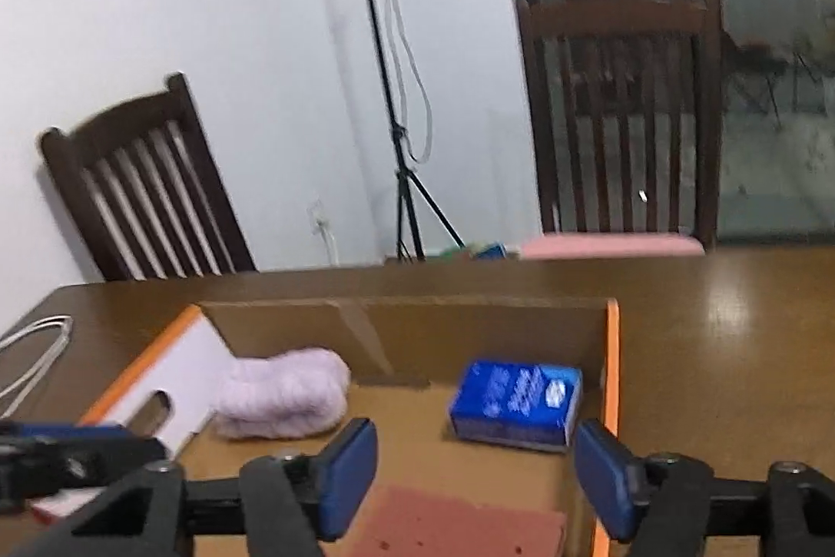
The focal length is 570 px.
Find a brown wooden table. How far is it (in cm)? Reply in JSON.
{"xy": [784, 311], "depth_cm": 41.1}
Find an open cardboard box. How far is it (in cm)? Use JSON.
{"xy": [611, 357], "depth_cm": 29.4}
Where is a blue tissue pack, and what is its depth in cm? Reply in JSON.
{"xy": [515, 405], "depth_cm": 33.7}
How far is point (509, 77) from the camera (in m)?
1.688
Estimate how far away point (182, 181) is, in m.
0.962
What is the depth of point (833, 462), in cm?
28.0
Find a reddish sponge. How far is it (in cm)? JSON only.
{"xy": [469, 538], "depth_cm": 24.7}
